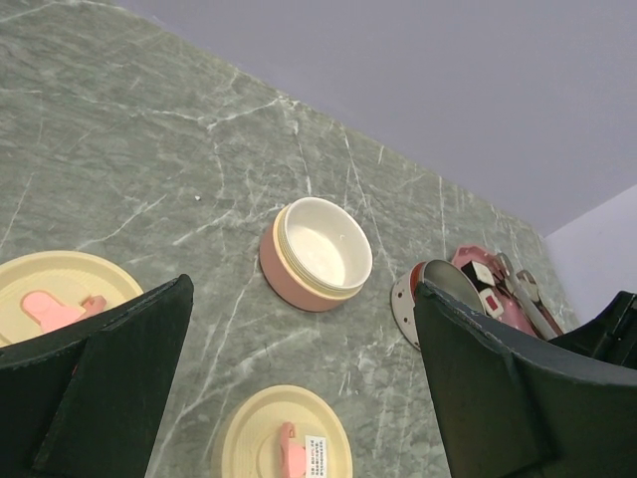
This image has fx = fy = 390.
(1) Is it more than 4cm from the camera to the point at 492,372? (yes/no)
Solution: yes
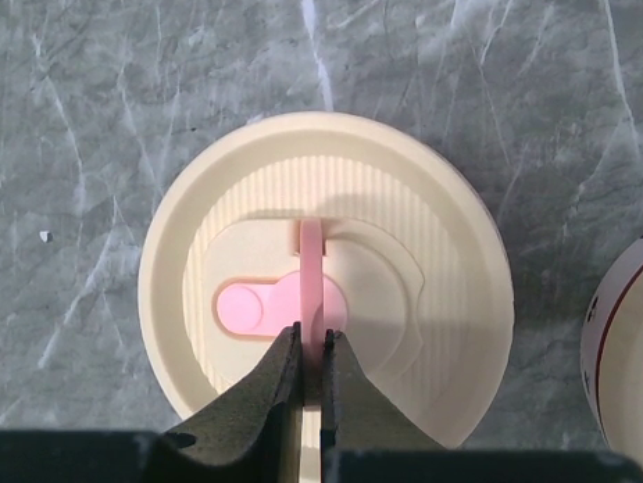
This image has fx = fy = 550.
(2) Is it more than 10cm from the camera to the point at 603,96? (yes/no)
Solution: yes
